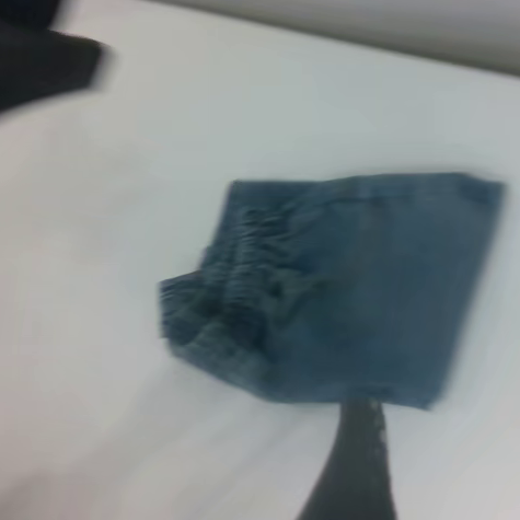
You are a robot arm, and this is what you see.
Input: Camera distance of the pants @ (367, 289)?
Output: 57.7cm
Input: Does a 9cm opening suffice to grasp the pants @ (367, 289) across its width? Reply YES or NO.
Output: NO
